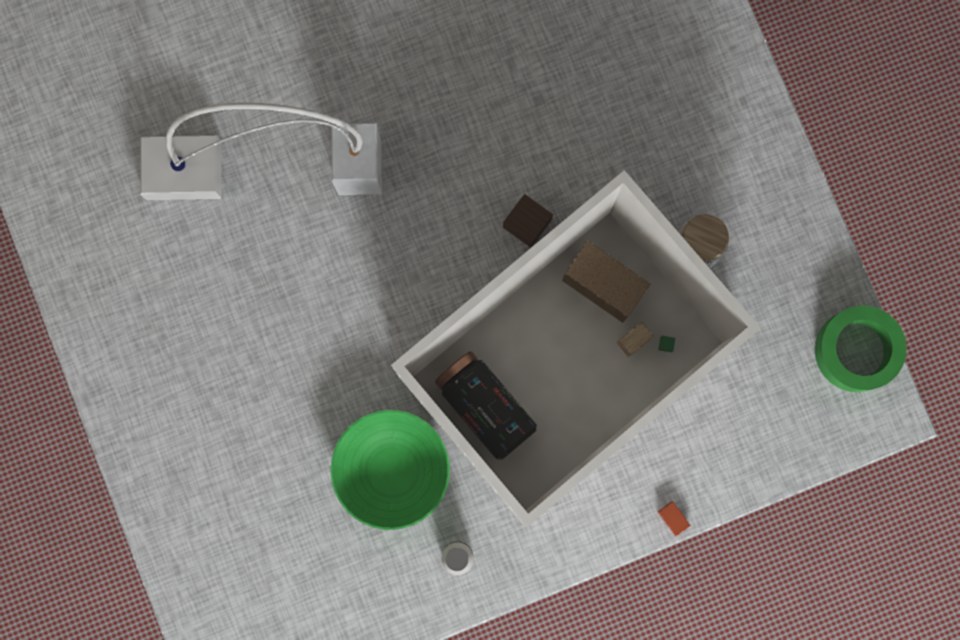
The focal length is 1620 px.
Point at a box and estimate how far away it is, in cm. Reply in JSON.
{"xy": [605, 281], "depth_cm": 215.1}
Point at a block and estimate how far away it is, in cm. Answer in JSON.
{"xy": [527, 220], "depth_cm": 219.0}
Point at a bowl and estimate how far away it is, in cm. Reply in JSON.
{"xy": [390, 470], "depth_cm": 219.8}
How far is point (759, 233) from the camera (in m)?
2.237
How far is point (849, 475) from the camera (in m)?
2.835
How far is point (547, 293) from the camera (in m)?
2.225
